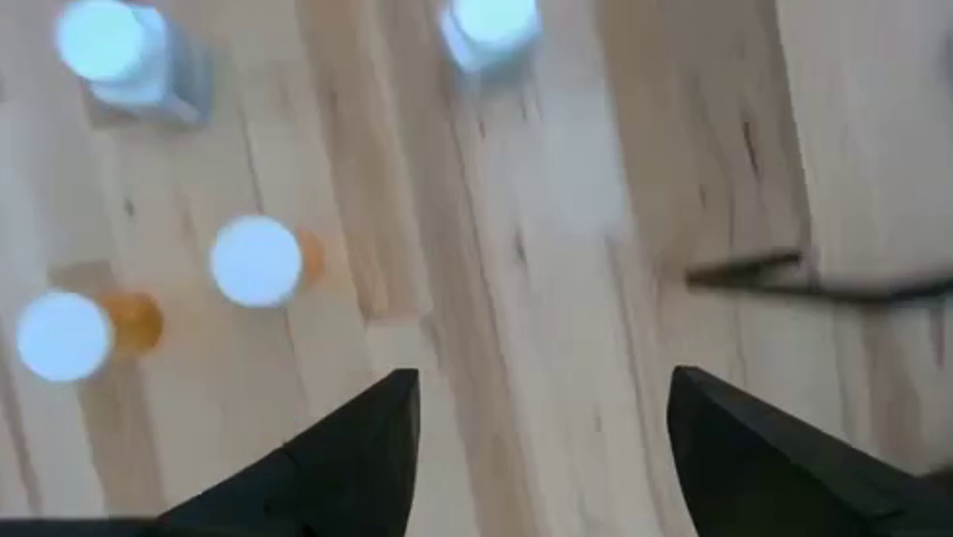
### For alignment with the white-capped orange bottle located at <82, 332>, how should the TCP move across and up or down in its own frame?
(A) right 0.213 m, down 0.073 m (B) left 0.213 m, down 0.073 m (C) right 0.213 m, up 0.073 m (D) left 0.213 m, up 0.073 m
(B)

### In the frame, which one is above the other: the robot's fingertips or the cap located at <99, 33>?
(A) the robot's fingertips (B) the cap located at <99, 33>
(B)

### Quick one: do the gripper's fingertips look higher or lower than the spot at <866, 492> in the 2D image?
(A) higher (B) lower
(A)

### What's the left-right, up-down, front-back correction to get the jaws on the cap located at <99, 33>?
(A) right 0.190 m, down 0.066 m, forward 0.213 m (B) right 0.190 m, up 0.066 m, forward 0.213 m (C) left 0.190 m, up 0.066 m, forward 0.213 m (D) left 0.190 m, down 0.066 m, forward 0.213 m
(C)

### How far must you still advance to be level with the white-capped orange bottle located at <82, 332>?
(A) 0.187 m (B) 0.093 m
(A)

